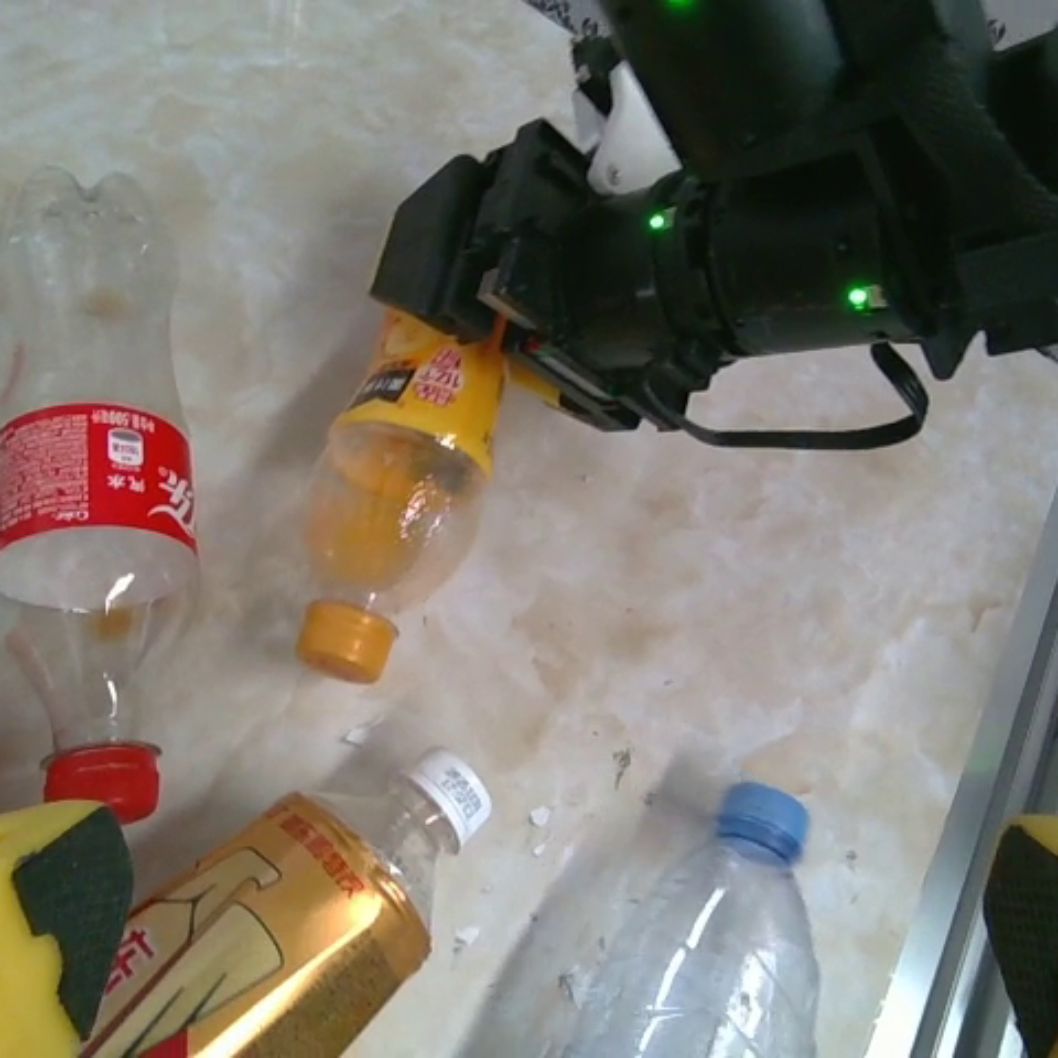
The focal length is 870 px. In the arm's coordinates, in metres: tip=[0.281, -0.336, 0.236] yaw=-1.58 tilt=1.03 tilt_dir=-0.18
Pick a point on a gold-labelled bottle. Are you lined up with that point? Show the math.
Gold-labelled bottle: at (404, 463)
Spot straight below the gripper: (376, 976)
Error right in the image ≈ -0.010 m (measured in the arm's xy plane; from this camera angle, the point appears right of the landing spot)
Error up in the image ≈ 0.155 m
Image right, in the arm's axes = (cos(yaw), sin(yaw)) = (cos(-1.58), sin(-1.58)) = (-0.009, -1.000)
Image up, in the arm's axes = (-sin(yaw), cos(yaw)) = (1.000, -0.009)
Move = error right × image right + error up × image up = -0.010 × (-0.009, -1.000) + 0.155 × (1.000, -0.009) = (0.155, 0.009) m
Goal = tip + move = (0.281, -0.336) + (0.155, 0.009) = (0.436, -0.327) m
Length of the move = √(0.155² + 0.009²) = 0.155 m
Lined up (within 0.02 m)? 0.155 ≥ 0.02, so no
